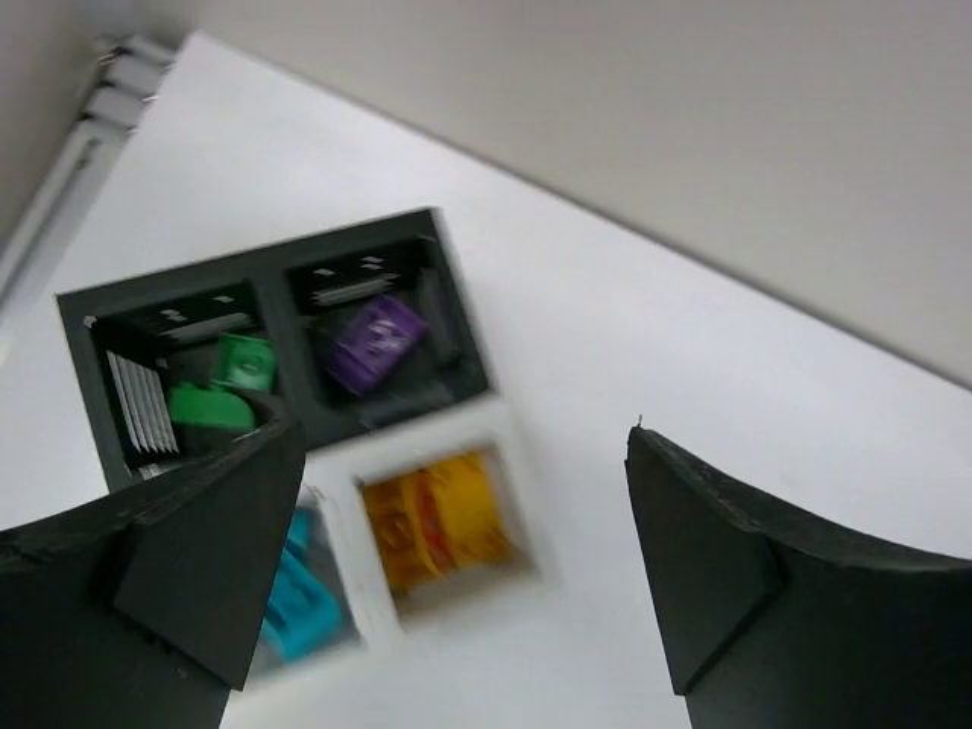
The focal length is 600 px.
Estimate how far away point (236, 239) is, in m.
0.422
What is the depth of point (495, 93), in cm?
39.6
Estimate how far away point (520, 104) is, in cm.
39.8
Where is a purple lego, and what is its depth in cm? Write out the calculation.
Location: (386, 327)
Edges: (339, 380), (406, 306)
Size in pixels = √((406 − 339)² + (380 − 306)²) = 100 px
Real size ≈ 6.3 cm
Distance = focal length × real size / size in pixels = 600 × 6.3 / 100 = 37.8 cm
